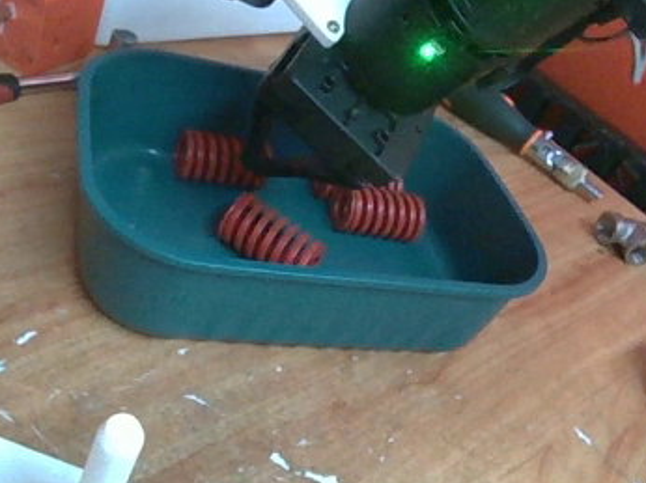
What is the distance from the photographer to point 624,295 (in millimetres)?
526

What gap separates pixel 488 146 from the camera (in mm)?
617

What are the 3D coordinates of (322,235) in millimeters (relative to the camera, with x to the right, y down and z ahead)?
(-1, -4, 433)

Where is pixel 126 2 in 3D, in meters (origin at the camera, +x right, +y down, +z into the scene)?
(-0.132, -0.159, 0.473)

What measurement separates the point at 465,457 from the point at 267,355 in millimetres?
106

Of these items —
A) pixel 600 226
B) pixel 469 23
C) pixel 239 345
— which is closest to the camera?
pixel 469 23

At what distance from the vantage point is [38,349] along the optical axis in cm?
30.4

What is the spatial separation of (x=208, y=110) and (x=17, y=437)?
21.6cm

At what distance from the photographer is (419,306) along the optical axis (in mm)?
346

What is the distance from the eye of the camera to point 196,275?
0.294 meters

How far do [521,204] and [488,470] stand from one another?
0.862 ft

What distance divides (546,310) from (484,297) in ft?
0.464

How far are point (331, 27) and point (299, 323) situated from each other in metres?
0.135

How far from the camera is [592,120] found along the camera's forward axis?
0.712 meters

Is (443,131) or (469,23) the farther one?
(443,131)

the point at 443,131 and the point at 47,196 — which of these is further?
the point at 443,131

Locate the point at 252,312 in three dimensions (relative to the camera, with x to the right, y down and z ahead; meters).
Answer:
(-0.031, 0.031, 0.325)

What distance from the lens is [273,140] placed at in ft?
1.151

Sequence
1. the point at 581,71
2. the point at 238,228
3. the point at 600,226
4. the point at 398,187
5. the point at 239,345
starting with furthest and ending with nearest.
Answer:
1. the point at 581,71
2. the point at 600,226
3. the point at 398,187
4. the point at 238,228
5. the point at 239,345

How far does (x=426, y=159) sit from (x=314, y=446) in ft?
0.712

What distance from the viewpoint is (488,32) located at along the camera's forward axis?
9.86 inches

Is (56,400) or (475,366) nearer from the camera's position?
(56,400)

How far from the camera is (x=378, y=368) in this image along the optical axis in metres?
0.376
